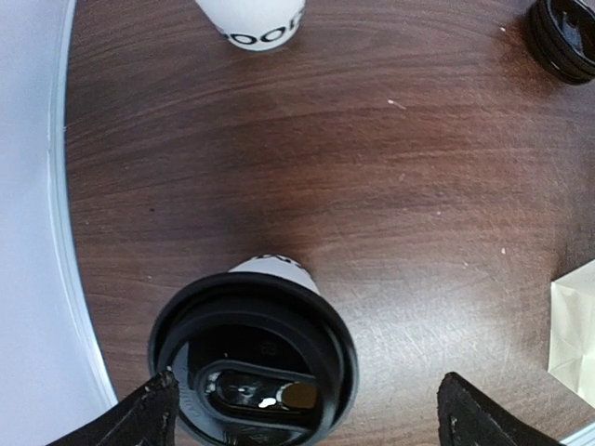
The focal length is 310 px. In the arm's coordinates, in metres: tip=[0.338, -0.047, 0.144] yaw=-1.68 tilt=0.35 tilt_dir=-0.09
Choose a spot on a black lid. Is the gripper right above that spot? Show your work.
Black lid: pixel (257, 348)
Going straight down, the gripper lands at: (309, 380)
Error right in the image ≈ -0.018 m
Error up in the image ≈ 0.011 m
Image right, in the arm's axes = (cos(yaw), sin(yaw)) = (cos(-1.68), sin(-1.68)) = (-0.109, -0.994)
Image up, in the arm's axes = (-sin(yaw), cos(yaw)) = (0.994, -0.109)
Move = error right × image right + error up × image up = -0.018 × (-0.109, -0.994) + 0.011 × (0.994, -0.109) = (0.013, 0.017) m
Target = tip + move = (0.338, -0.047) + (0.013, 0.017) = (0.351, -0.030) m
Length of the move = √(0.013² + 0.017²) = 0.021 m
Lined up (within 0.02 m)? 0.021 ≥ 0.02, so no
